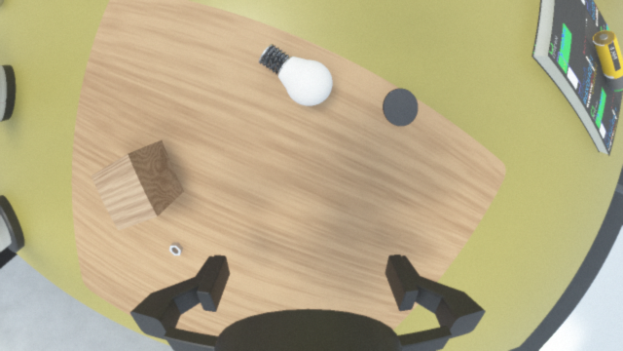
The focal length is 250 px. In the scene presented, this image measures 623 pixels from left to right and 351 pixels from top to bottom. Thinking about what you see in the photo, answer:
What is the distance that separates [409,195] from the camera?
16.8 cm

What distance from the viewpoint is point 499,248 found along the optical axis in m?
0.195

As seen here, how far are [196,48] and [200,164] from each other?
7.7cm

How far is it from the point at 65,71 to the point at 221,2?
15.7 cm

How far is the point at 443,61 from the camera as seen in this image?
14.0cm

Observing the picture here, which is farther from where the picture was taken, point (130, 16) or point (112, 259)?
point (112, 259)

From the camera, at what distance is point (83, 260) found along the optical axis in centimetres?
18.1

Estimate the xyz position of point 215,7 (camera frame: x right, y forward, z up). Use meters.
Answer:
(-0.061, 0.123, 0.107)

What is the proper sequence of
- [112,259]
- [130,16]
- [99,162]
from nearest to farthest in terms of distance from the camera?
[130,16] < [99,162] < [112,259]

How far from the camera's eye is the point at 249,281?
18.7 centimetres

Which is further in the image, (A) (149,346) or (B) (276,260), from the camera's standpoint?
(A) (149,346)

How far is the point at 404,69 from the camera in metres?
0.141

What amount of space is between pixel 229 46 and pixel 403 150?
13.2 cm

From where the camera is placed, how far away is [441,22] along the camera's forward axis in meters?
0.130

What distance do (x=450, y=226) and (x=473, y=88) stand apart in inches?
4.40

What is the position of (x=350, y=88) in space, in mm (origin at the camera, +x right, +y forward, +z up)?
(24, 144, 54)

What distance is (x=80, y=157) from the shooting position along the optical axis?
14.6 cm

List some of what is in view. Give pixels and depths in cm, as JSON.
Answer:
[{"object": "block", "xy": [138, 185], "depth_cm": 11.6}, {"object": "nut", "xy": [174, 250], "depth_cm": 17.4}, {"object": "bulb", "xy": [299, 76], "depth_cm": 11.8}, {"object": "coin", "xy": [400, 107], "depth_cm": 14.6}]
